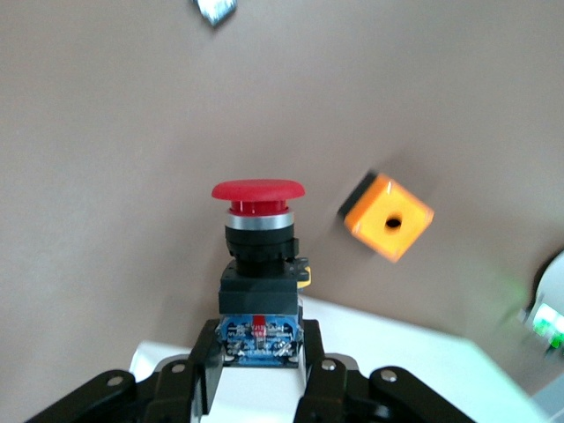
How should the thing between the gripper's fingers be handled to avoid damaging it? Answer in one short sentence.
Hold it by its body without squeezing too hard, and avoid pressing the button on top.
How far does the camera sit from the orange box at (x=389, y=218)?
42.3 cm
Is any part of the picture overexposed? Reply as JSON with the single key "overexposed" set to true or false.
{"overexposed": true}
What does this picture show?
A black gripper is holding a push-button switch with a red mushroom-shaped top, with an orange block with a dark hole nearby against a plain greyish-beige background.
